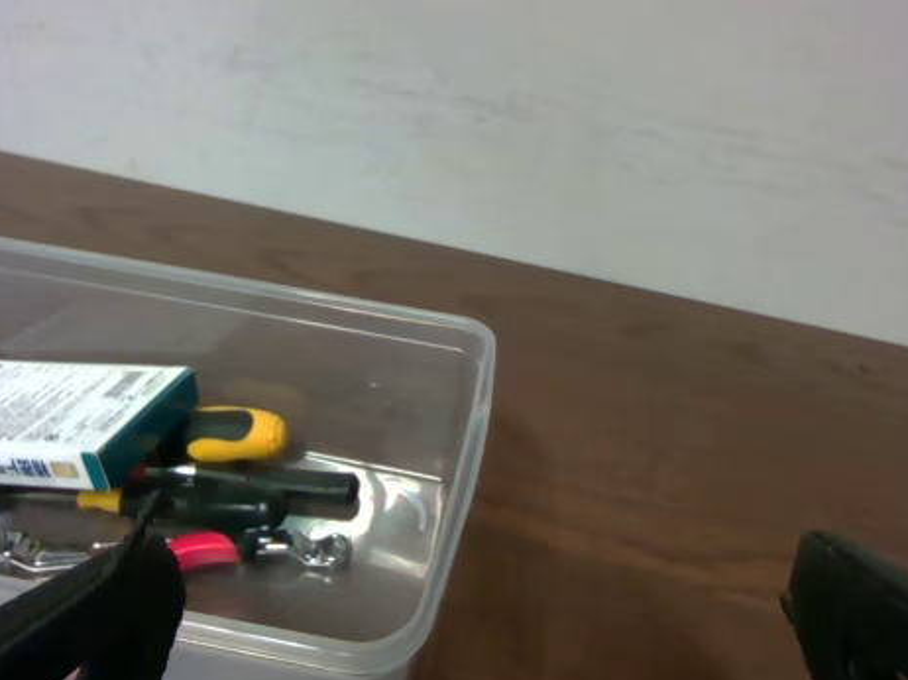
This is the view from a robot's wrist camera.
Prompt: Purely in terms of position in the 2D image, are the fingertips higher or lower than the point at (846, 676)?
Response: Higher

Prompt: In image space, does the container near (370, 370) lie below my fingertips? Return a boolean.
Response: False

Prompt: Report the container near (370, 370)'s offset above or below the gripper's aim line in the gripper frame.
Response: Down 7.4 cm

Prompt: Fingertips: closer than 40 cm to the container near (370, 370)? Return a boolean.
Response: True

